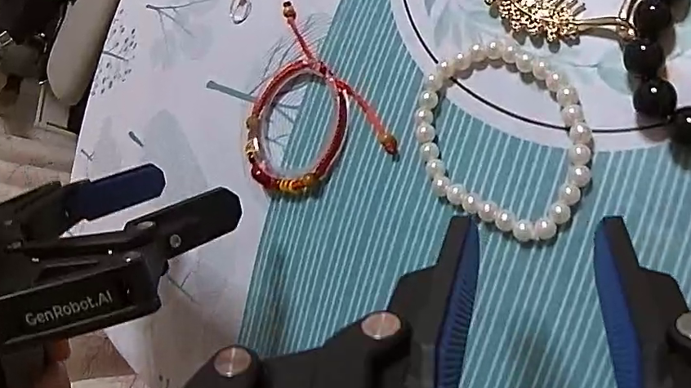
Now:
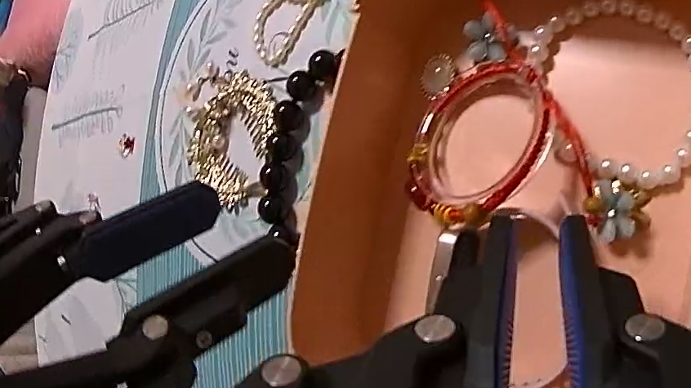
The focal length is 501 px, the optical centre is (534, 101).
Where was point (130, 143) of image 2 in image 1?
out of view
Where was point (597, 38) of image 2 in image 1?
out of view
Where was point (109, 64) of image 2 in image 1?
out of view
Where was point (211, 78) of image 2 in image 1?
out of view
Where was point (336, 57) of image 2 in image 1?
out of view
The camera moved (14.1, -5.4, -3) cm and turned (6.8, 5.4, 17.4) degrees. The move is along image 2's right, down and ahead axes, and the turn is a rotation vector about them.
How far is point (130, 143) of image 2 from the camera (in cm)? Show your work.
Same point in image 1: out of view, so can't triangulate
Estimated depth ≈ 26.9 cm
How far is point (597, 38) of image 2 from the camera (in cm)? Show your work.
Same point in image 1: out of view, so can't triangulate
Estimated depth ≈ 19.1 cm
